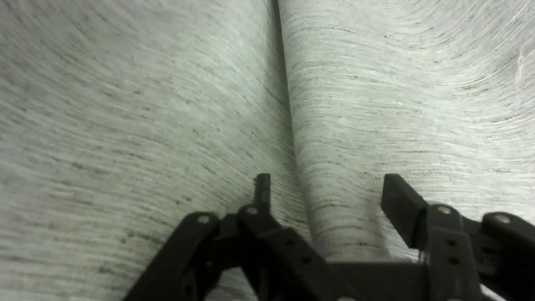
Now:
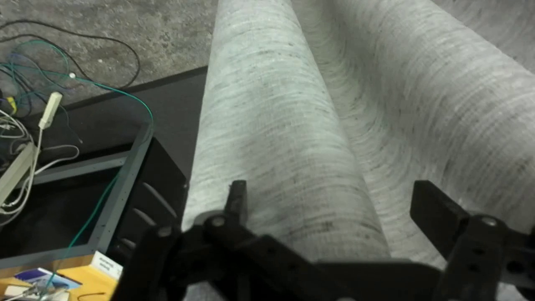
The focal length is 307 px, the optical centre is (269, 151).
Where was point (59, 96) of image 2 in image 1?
out of view
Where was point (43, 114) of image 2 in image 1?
out of view
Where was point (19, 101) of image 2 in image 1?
out of view
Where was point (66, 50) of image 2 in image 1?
out of view
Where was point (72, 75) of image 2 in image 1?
out of view
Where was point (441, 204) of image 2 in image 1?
on the gripper
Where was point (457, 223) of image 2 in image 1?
on the gripper
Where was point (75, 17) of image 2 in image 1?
out of view
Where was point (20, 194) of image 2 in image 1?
out of view
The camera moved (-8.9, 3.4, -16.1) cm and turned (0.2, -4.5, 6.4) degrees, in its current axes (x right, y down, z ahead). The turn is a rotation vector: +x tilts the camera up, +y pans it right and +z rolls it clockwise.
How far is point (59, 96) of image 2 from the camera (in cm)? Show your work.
Same point in image 1: out of view, so can't triangulate
Estimated depth ≈ 154.4 cm
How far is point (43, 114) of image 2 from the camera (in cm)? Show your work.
Same point in image 1: out of view, so can't triangulate
Estimated depth ≈ 163.7 cm
